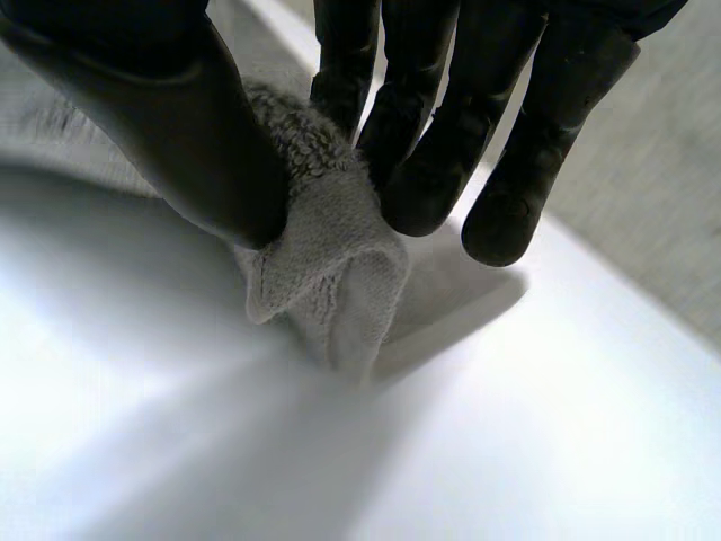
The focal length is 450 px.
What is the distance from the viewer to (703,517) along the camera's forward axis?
0.34 meters

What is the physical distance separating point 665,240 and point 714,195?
0.07 metres

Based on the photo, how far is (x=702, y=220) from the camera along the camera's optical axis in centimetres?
49.0

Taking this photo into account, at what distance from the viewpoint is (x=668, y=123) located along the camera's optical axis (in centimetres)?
48.5

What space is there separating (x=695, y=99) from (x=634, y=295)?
0.22 meters

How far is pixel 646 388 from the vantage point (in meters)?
0.42

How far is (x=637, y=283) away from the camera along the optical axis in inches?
21.46

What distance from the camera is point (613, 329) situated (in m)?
0.47

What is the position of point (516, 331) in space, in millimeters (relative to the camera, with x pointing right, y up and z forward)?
(149, -61, 414)

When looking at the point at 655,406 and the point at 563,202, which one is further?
the point at 563,202

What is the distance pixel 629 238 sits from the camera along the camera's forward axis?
0.54 metres

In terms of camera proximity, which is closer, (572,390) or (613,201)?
(572,390)

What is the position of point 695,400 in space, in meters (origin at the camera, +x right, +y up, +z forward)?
(0.334, -0.132, 0.433)

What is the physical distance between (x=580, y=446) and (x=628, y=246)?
0.30m

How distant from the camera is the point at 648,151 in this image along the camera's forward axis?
0.50 m

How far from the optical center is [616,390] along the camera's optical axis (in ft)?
1.32

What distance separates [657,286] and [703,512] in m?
0.27

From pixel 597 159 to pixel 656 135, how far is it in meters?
0.06

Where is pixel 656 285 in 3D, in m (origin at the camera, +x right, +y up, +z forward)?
(0.364, -0.023, 0.534)

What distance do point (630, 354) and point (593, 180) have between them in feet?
0.72

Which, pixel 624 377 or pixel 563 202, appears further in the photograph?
pixel 563 202
